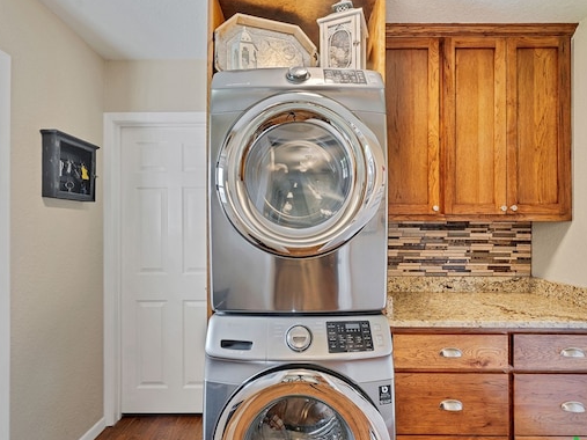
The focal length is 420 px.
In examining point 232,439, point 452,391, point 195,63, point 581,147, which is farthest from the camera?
point 195,63

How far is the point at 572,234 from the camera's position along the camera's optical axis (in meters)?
2.16

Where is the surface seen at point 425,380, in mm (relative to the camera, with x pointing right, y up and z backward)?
(553, -671, -1752)

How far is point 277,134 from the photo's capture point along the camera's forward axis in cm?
157

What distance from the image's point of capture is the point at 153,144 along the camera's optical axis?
2862 millimetres

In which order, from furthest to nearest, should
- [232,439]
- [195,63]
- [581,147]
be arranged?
[195,63] → [581,147] → [232,439]

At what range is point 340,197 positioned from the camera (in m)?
1.57

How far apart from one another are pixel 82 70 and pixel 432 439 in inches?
104

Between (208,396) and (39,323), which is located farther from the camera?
(39,323)

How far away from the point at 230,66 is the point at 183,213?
1.36m

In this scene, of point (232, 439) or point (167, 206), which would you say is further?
point (167, 206)

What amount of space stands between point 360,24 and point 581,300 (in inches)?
65.9

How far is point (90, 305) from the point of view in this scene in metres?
2.58

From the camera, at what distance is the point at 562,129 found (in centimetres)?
217

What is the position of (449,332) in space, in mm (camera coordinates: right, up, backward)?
(659, -476, -1763)

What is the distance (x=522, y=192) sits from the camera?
218 centimetres

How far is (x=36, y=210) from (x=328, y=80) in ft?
4.98

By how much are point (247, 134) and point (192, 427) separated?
2096 millimetres

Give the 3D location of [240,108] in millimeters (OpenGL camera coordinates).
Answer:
(-196, 412, -1561)

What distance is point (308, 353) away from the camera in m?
1.46

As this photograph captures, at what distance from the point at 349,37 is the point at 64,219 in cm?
173

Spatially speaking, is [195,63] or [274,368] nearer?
[274,368]

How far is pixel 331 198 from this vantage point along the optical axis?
62.2 inches
